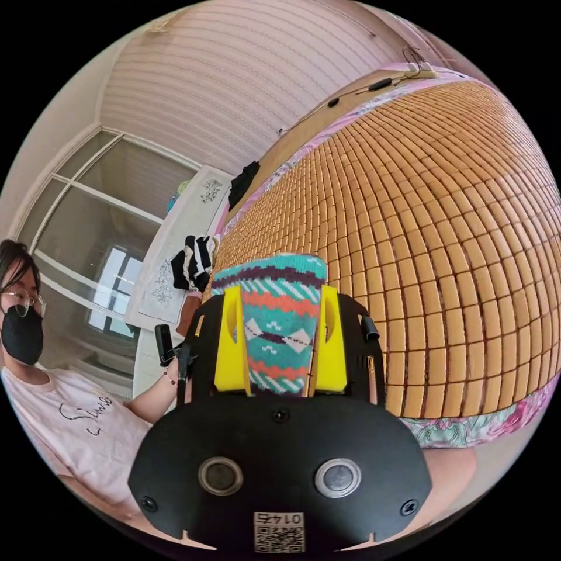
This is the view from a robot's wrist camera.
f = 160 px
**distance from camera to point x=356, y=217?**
approximately 31.2 cm

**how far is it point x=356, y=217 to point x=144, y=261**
approximately 167.7 cm

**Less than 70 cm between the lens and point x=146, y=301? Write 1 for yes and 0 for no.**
0

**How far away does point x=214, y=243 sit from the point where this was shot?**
approximately 134.1 cm

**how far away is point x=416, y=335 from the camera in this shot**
approximately 16.9 cm

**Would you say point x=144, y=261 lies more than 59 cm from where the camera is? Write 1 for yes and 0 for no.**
1

